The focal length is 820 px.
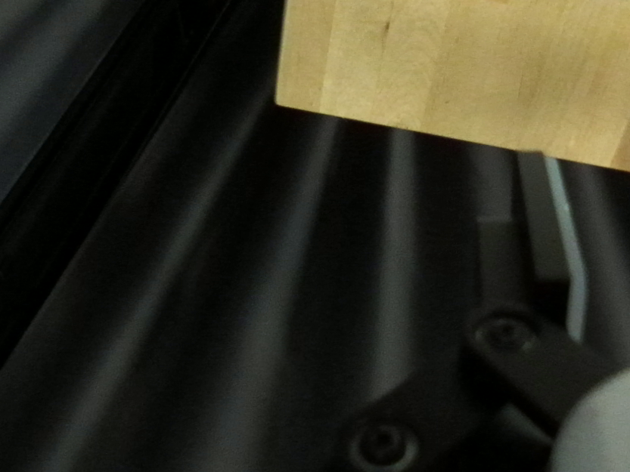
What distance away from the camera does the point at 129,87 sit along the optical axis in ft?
3.24

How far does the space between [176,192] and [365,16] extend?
1.213 ft

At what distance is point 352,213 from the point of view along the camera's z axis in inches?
32.20

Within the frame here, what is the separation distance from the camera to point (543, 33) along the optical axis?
50.6cm

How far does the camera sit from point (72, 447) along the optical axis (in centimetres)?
60.9

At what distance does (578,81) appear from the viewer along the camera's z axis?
52.2 cm

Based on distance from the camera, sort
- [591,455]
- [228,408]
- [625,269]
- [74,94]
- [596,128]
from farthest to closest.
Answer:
1. [74,94]
2. [625,269]
3. [228,408]
4. [596,128]
5. [591,455]

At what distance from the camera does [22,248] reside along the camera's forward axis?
75.9 centimetres

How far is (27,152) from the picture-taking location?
802mm

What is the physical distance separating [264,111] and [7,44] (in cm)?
36.2

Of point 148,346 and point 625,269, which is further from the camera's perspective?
point 625,269

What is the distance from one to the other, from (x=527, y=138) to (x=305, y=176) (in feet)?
1.14

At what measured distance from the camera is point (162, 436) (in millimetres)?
617

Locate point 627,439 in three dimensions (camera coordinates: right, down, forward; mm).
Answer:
(28, 18, 71)

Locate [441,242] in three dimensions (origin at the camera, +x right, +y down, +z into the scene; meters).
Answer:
(0.124, 0.007, 0.791)

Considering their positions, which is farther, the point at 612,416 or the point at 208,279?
the point at 208,279

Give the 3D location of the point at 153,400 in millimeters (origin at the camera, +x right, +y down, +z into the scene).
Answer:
(-119, 123, 641)

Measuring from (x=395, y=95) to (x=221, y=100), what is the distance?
45.4 centimetres

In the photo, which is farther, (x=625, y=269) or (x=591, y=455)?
(x=625, y=269)

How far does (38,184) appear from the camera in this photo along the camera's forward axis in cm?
81.3

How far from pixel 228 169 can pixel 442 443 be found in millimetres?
779

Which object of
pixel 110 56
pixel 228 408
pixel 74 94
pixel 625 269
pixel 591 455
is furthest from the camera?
pixel 110 56

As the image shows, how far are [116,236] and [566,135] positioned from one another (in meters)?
0.42
